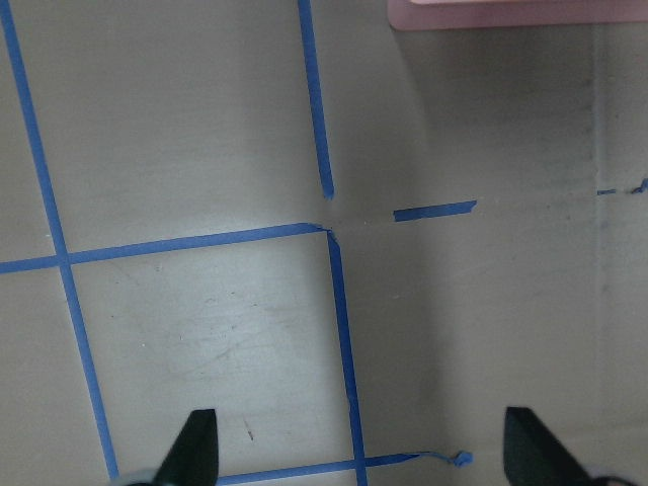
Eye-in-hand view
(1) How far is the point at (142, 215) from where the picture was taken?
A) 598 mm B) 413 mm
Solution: B
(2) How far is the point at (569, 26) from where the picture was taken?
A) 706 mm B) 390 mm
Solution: B
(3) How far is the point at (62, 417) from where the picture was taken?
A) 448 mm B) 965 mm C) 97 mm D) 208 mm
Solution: A
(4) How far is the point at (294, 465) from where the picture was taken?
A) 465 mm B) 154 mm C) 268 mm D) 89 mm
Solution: A
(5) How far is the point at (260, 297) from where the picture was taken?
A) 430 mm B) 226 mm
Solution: A
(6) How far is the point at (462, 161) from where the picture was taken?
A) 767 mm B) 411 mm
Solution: B
